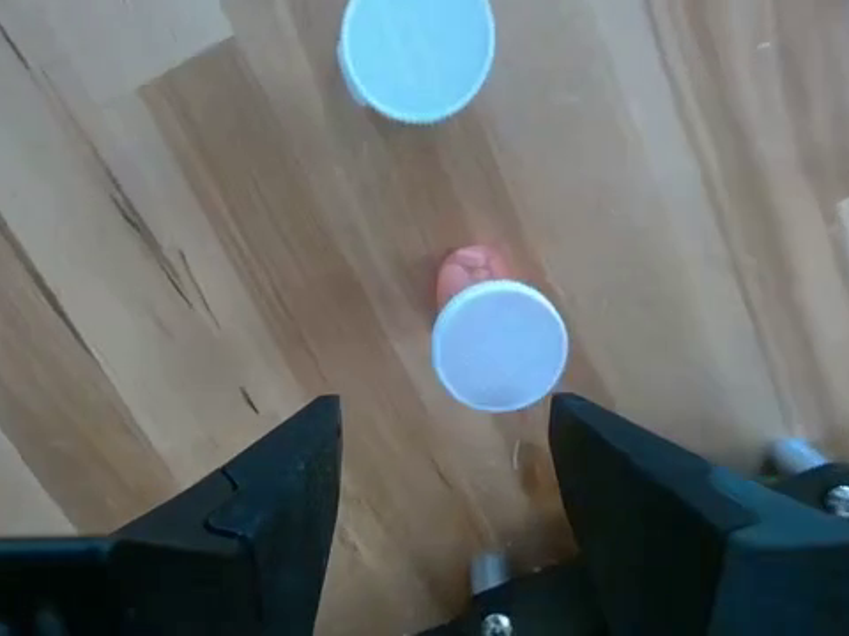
* **distance from fingertips to the white cap located at <501, 343>:** 17 millimeters
